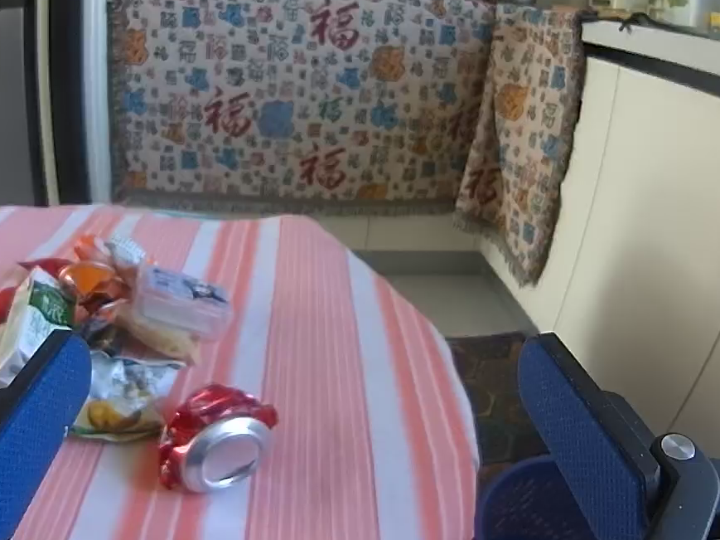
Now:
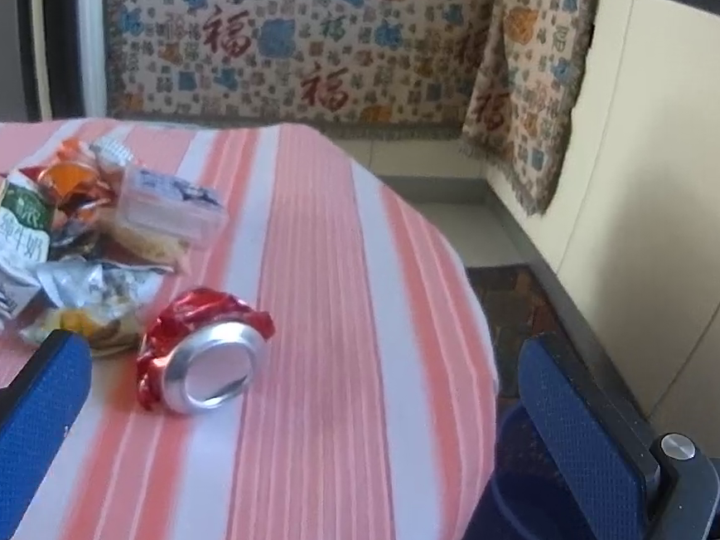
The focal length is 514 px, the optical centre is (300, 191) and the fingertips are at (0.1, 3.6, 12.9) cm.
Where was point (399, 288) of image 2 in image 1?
[391, 378]
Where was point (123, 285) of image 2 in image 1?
[143, 380]
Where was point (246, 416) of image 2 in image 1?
[254, 496]
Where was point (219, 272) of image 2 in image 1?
[226, 365]
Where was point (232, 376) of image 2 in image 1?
[242, 461]
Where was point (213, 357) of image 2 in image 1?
[226, 446]
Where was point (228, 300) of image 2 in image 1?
[237, 395]
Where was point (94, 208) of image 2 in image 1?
[113, 307]
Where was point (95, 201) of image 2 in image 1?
[114, 301]
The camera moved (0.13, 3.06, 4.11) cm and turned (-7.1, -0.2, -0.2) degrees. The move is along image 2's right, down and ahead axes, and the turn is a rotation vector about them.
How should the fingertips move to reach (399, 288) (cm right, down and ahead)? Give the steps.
Match in image 1: (391, 378)
Lens distortion: too large to triangulate
Depth by eye ≈ 36.6 cm
Right of the camera ≈ 7.2 cm
Down from the camera ≈ 7.1 cm
Offset = (right, down, depth) - fingertips = (7.2, 7.1, 36.6) - (0.1, 3.6, 12.9) = (7.1, 3.5, 23.7) cm
Would closing now pinch that exact spot? no
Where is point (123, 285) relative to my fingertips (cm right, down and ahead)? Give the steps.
Match in image 1: (143, 380)
Lens distortion: too large to triangulate
Depth by eye ≈ 29.8 cm
Right of the camera ≈ -10.9 cm
Down from the camera ≈ 5.8 cm
Offset = (right, down, depth) - fingertips = (-10.9, 5.8, 29.8) - (0.1, 3.6, 12.9) = (-11.0, 2.2, 16.9) cm
Would closing now pinch that exact spot? no
